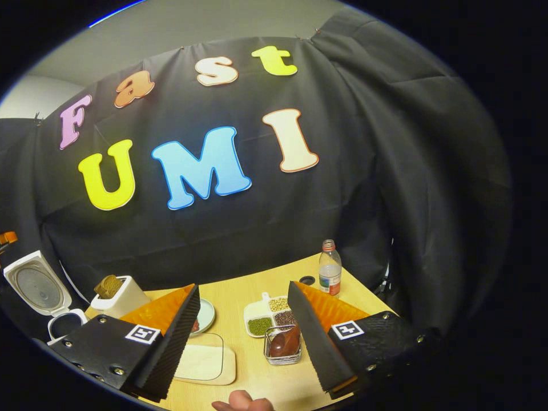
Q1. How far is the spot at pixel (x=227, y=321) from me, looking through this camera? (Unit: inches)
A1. Approx. 17.3 inches.

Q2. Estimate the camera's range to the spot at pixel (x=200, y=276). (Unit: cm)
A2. Approx. 71.5 centimeters.

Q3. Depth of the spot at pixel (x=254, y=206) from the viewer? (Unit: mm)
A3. Approx. 740 millimeters.

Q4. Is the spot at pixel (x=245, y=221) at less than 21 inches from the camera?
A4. No.

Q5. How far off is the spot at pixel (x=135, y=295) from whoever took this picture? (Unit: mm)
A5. Approx. 428 millimeters.

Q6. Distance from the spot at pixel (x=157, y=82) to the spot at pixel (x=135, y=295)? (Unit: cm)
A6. Approx. 106.0 centimeters.

